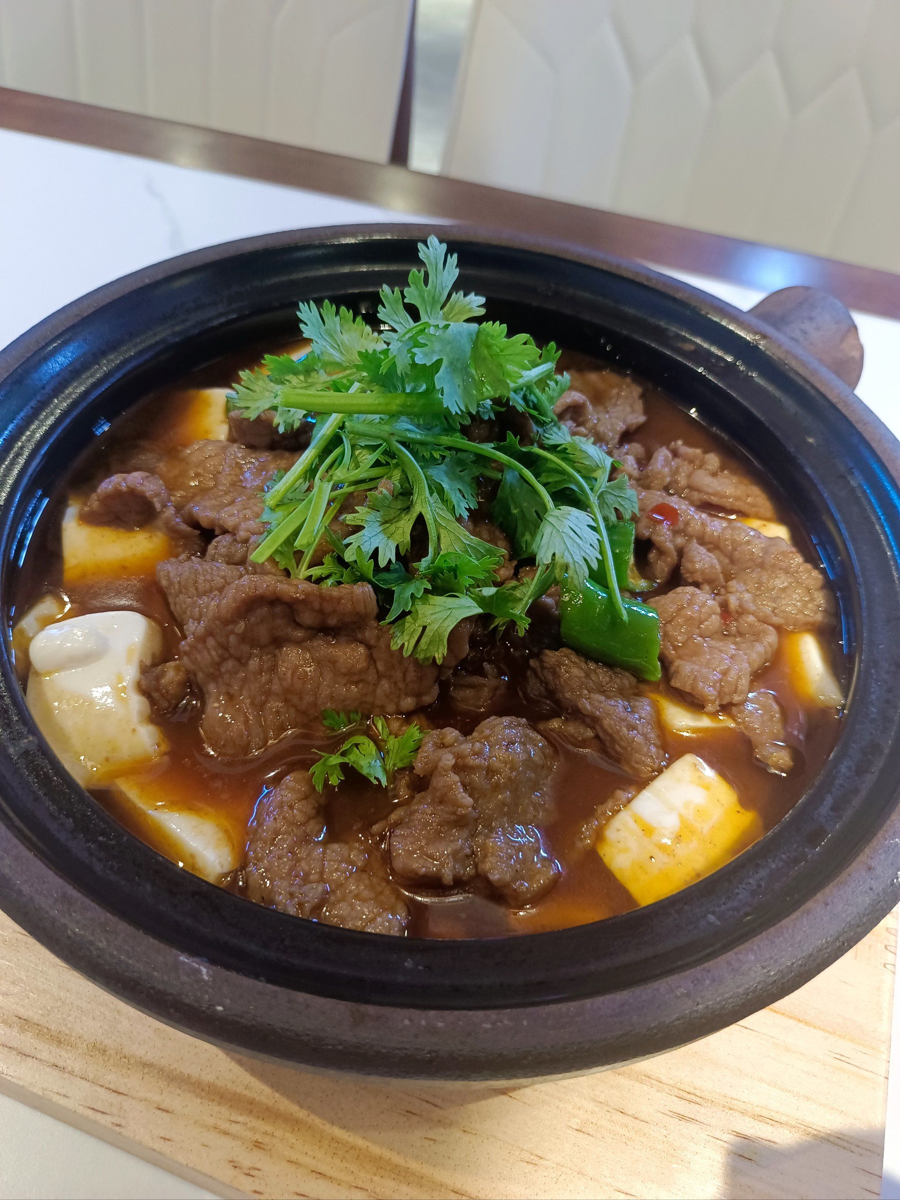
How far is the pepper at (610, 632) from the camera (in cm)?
23.5
